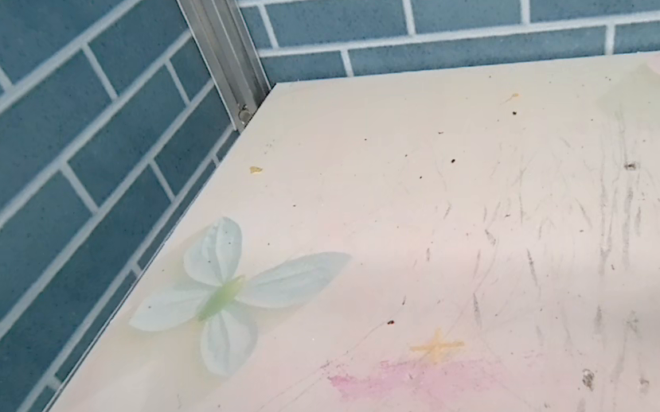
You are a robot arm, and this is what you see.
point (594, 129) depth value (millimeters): 312
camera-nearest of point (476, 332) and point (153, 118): point (476, 332)
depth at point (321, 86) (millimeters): 463
